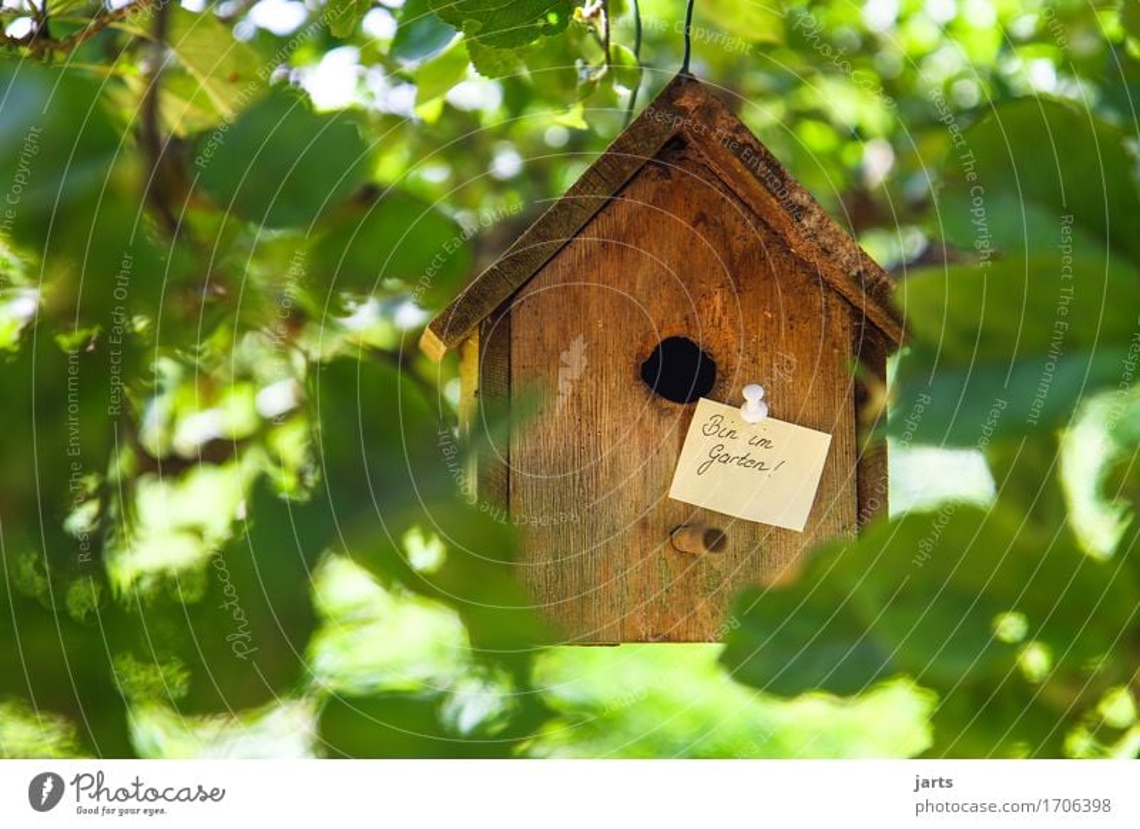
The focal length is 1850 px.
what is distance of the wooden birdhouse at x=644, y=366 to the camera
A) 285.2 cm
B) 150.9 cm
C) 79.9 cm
C
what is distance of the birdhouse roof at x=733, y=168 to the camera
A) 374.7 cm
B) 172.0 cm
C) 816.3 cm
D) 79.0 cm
D
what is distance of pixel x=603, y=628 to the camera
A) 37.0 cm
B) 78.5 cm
B
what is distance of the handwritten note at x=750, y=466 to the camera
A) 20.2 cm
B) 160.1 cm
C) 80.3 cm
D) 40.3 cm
C
